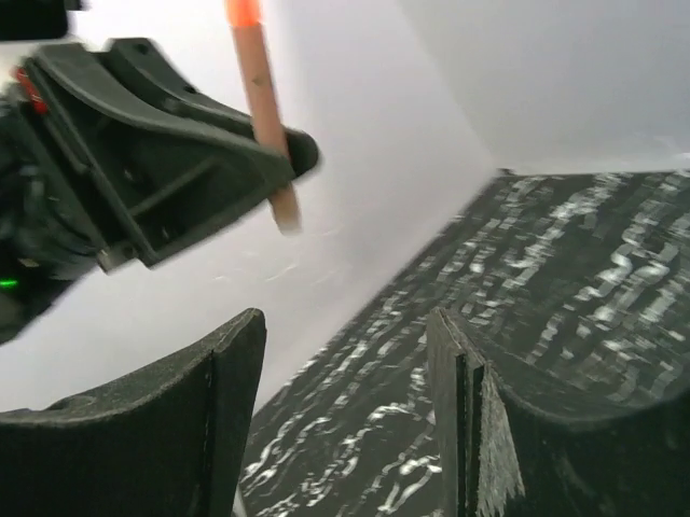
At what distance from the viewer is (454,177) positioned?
92.7 centimetres

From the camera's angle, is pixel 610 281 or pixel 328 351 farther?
pixel 328 351

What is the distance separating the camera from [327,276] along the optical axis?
85.6 cm

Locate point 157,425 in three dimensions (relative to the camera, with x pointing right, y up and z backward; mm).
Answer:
(-27, -25, -70)

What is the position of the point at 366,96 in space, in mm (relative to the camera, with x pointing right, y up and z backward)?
(39, 290, -838)

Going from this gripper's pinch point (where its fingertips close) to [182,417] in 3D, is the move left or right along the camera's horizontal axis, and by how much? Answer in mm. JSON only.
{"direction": "left", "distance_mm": 27}

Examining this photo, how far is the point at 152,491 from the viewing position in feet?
0.224

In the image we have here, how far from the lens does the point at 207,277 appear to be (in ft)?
2.560

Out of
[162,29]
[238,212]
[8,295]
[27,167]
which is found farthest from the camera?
[162,29]

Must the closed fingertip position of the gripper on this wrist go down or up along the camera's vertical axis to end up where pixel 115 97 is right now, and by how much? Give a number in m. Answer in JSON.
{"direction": "up", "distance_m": 0.085}

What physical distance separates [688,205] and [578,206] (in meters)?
0.155

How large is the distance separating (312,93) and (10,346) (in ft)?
1.966

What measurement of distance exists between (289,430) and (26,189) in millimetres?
531

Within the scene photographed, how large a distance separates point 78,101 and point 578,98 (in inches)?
27.11

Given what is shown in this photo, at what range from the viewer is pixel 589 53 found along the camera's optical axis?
24.36 inches

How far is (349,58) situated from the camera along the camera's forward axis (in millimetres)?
819

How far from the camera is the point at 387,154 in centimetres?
86.8

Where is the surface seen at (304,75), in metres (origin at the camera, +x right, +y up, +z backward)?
(-0.067, 0.308, -0.795)

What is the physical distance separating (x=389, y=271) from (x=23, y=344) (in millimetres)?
588

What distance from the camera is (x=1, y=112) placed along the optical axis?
0.249 metres

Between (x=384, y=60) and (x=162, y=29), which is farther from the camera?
(x=384, y=60)

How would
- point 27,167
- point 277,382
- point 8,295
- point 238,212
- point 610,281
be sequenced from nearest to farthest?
1. point 238,212
2. point 27,167
3. point 8,295
4. point 610,281
5. point 277,382

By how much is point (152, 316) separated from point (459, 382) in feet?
2.437

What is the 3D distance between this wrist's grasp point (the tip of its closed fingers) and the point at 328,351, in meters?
0.677

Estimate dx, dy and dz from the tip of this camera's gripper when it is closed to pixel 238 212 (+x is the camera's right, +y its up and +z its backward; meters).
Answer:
(-0.043, 0.037, -0.045)

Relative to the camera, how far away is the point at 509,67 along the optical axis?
2.448 ft

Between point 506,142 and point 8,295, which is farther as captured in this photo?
point 506,142
